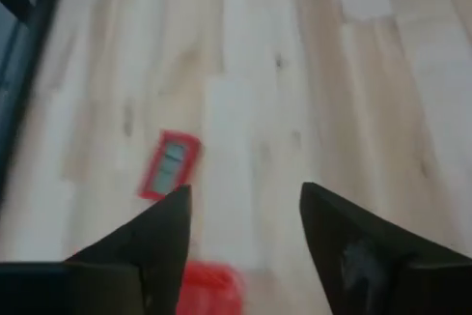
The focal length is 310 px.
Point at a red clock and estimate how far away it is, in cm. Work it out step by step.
Pixel: (173, 161)
Opposite edges: (152, 160), (189, 175)
Apparent size = √((189 - 152)² + (175 - 160)²) = 40 px
Real size ≈ 3.7 cm
Depth = focal length × real size / apparent size = 310 × 3.7 / 40 = 28.7 cm
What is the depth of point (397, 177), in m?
0.223
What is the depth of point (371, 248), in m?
0.065
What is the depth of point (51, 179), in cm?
32.2
